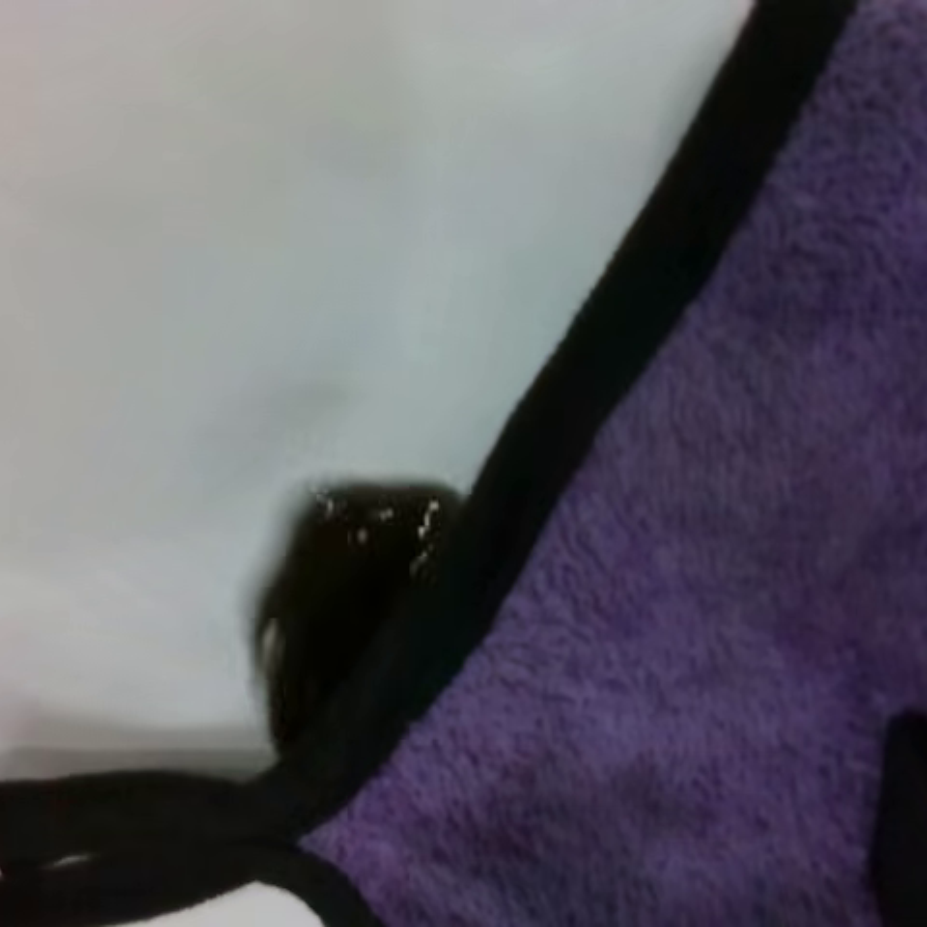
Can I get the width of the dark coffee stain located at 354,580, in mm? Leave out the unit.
14

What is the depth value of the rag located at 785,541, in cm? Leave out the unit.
13.5

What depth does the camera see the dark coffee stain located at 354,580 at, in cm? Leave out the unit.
13.5

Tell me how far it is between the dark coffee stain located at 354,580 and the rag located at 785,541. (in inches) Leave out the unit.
2.0

